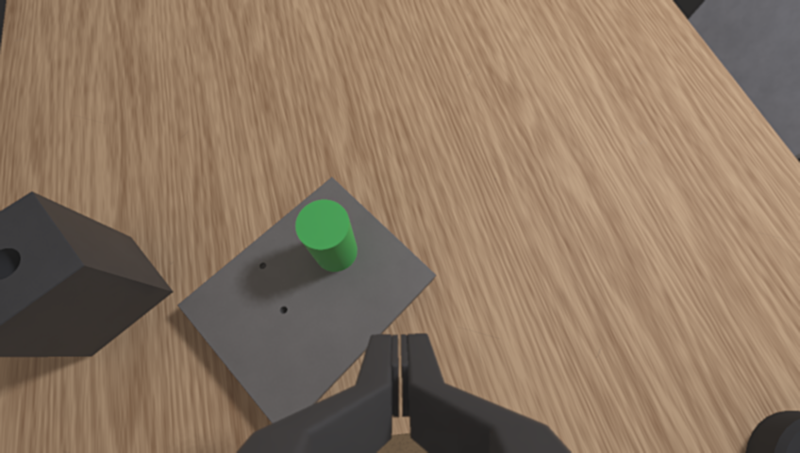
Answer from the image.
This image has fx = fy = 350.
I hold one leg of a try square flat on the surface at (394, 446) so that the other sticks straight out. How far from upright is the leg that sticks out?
Roughly 68 deg.
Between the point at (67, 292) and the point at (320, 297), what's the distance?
Roughly 12.9 cm.
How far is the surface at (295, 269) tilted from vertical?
Roughly 90 deg.
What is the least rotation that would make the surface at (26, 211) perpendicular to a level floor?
Roughly 90 deg.
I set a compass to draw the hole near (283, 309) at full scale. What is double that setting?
Roughly 0.5 cm.
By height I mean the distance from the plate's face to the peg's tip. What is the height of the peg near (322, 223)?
Roughly 5.3 cm.
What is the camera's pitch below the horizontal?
Roughly 70 deg.
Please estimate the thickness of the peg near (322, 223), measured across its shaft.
Roughly 2.9 cm.
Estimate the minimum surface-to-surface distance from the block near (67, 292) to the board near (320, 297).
Roughly 1.8 cm.
